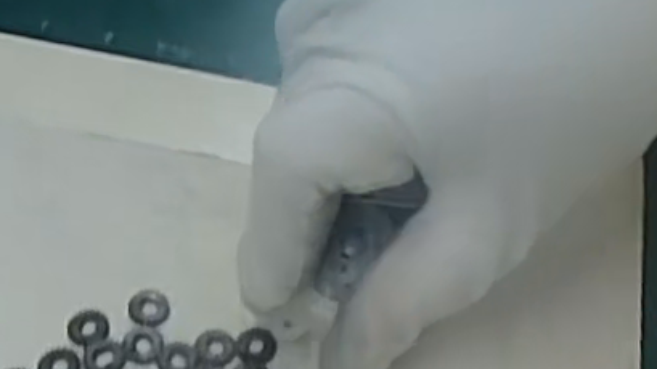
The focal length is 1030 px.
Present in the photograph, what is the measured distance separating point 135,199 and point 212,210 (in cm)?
2.3

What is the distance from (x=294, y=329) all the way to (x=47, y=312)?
0.066 meters

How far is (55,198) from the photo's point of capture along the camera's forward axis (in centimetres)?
30.0

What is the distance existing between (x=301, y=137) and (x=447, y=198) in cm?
3.8

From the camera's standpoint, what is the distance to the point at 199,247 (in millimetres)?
287

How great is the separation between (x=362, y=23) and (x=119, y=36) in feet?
0.431

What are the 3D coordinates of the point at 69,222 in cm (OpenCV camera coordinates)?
(-7.4, 1.1, 29.4)

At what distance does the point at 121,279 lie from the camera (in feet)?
0.917

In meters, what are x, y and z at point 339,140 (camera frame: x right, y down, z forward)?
(0.002, -0.010, 0.225)

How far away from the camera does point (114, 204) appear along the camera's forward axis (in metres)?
0.297

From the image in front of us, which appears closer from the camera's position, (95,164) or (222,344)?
(222,344)

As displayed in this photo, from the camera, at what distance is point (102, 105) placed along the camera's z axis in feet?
1.061

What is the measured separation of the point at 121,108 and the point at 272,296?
101 mm

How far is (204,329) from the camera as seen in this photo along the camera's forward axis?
0.272m

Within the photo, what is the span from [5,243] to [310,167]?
108 millimetres

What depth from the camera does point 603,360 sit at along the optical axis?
10.68 inches

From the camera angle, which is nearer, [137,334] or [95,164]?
[137,334]

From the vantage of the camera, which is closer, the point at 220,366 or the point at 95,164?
the point at 220,366

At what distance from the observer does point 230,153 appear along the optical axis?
0.311m

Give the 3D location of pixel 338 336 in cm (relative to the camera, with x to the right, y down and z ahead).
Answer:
(0.2, 3.6, 24.5)

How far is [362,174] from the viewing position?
0.749ft
